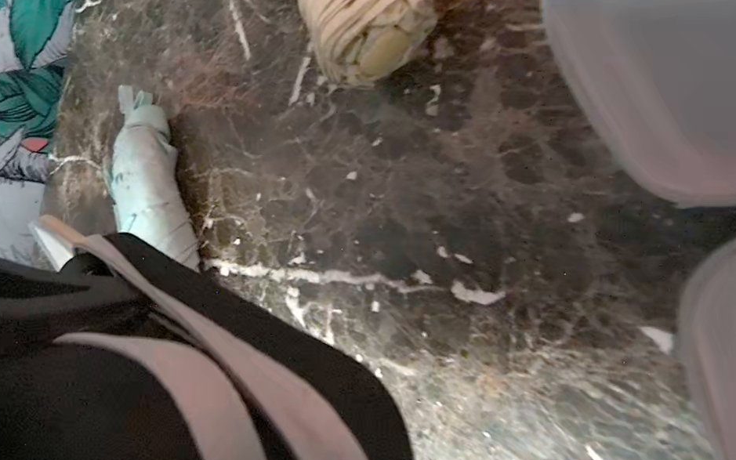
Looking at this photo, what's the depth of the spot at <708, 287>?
7.0in
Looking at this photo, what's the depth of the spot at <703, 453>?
7.0in
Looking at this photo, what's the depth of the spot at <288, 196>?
11.6in
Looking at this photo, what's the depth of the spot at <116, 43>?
18.1in
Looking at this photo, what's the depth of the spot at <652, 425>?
7.3in
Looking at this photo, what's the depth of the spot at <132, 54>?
17.2in
